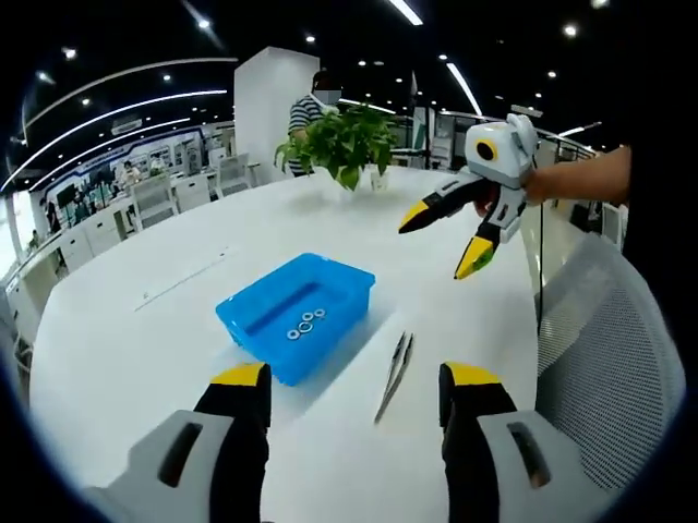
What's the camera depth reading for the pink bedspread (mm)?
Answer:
I can't find the pink bedspread in this picture.
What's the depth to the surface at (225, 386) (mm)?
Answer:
Around 77 millimetres
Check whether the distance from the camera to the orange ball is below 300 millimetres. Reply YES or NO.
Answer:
I'd need a view that shows the orange ball, and this one doesn't.
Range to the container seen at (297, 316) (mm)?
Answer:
Around 296 millimetres
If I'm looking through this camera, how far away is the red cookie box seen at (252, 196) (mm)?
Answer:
No red cookie box in view, so I can't say.
